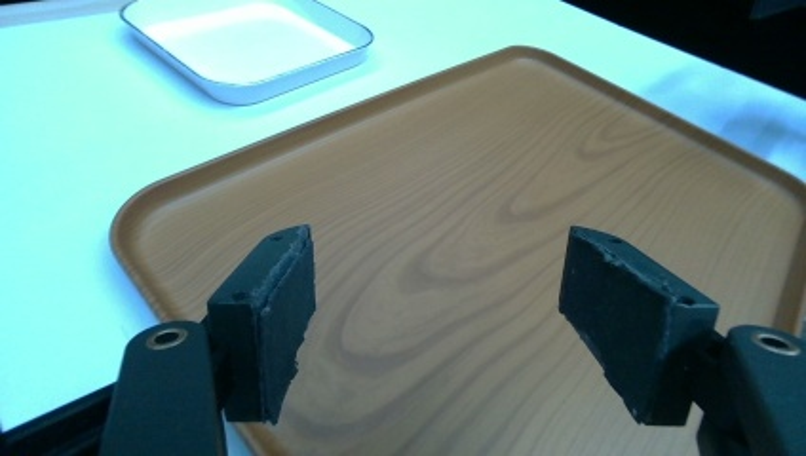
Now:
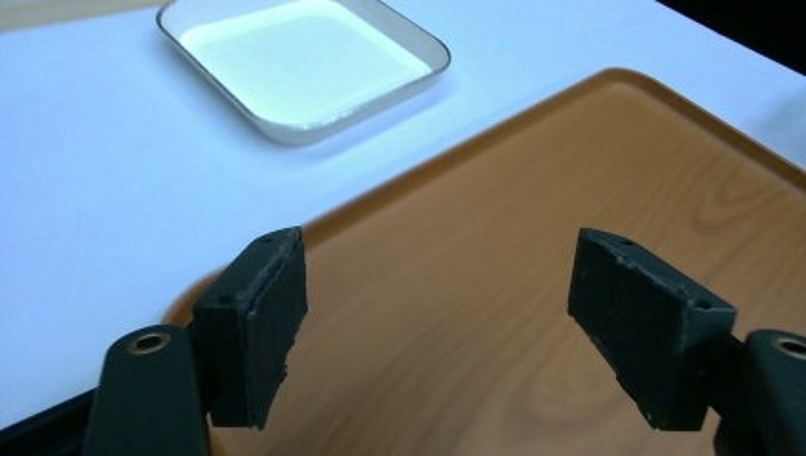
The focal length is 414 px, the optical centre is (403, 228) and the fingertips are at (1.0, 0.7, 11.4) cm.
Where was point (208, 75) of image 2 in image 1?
[162, 51]
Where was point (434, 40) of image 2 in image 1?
[360, 27]
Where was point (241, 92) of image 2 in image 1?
[191, 63]
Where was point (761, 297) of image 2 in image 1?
[626, 201]
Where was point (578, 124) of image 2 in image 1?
[485, 86]
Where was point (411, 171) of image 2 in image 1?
[333, 114]
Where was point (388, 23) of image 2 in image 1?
[323, 18]
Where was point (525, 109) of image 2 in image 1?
[437, 73]
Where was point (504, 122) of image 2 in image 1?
[418, 81]
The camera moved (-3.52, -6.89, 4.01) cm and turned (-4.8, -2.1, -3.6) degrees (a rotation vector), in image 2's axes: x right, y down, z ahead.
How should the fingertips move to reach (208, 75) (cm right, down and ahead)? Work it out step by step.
Match in image 1: (162, 51)
Lens distortion: small
Corrected for the turn = (162, 51) rotated by (4.8, 2.1, 3.6) degrees = (185, -2)
Parallax in y = -2 - 75 = -77 px
Pixels from centre = -2 - 228 = -230 px
Depth = (focal length * move down - pixels from centre * move ahead) / parallax = (414 * (-6.89) - (-230) * 4.01) / (-77) = (-2852.46 - (-922.3)) / (-77) = -1930.16 / (-77) = 25.1 cm
Right of the camera = (x - centre x) * depth / focal length = (208 - 403) * 25.1 / 414 = -11.8 cm
Down from the camera = (y - centre y) * depth / focal length = (75 - 228) * 25.1 / 414 = -9.3 cm
Offset = (right, down, depth) - fingertips = (-11.8, -9.3, 25.1) - (1.0, 0.7, 11.4) = (-12.8, -10.0, 13.7) cm
Between the fingers? no
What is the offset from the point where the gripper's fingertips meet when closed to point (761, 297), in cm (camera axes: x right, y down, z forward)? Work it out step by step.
Match in image 1: (626, 201)
Lens distortion: small
Corrected for the turn = (626, 201) rotated by (4.8, 2.1, 3.6) degrees = (650, 180)
Parallax in y = 180 - 297 = -117 px
Pixels from centre = 180 - 228 = -48 px
Depth = (focal length * move down - pixels from centre * move ahead) / parallax = (414 * (-6.89) - (-48) * 4.01) / (-117) = (-2852.46 - (-192.48)) / (-117) = -2659.98 / (-117) = 22.7 cm
Right of the camera ≈ 19.9 cm
Down from the camera ≈ 3.8 cm
Offset = (right, down, depth) - fingertips = (19.9, 3.8, 22.7) - (1.0, 0.7, 11.4) = (18.9, 3.1, 11.3) cm
Between the fingers? no
